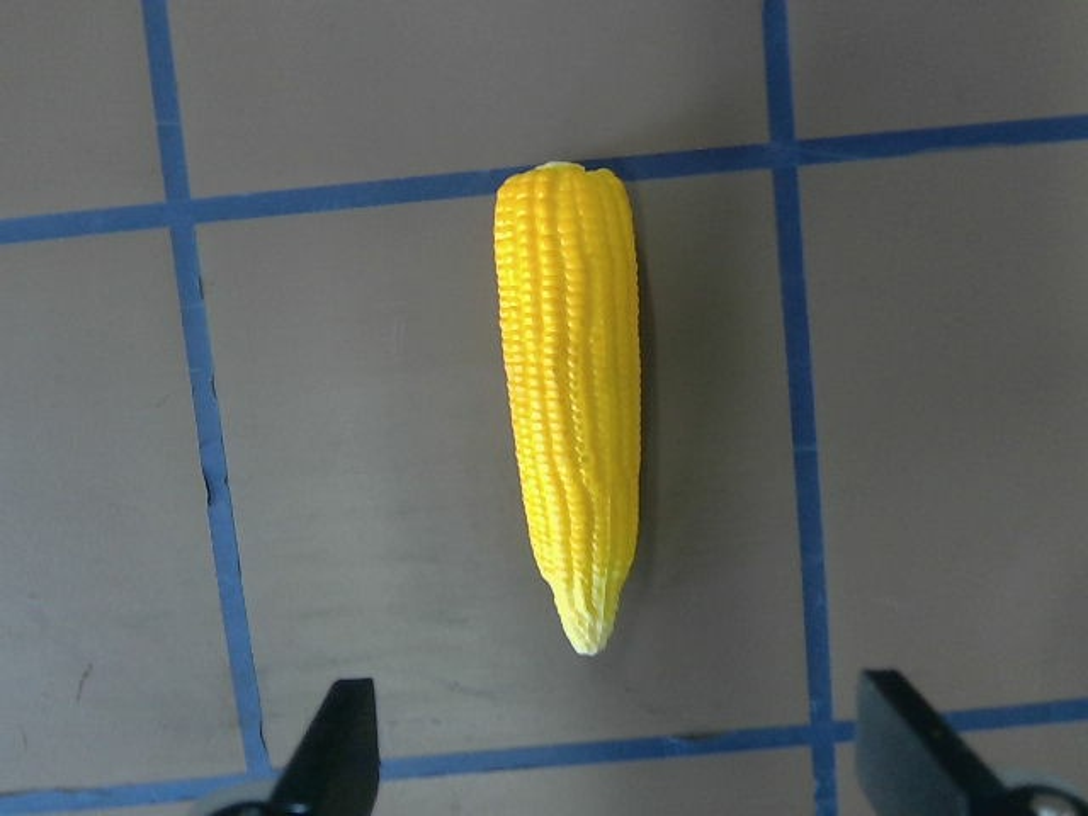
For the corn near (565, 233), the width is 4.6 centimetres.
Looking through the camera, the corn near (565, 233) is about 26.6 centimetres away.
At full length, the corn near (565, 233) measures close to 18.1 centimetres.
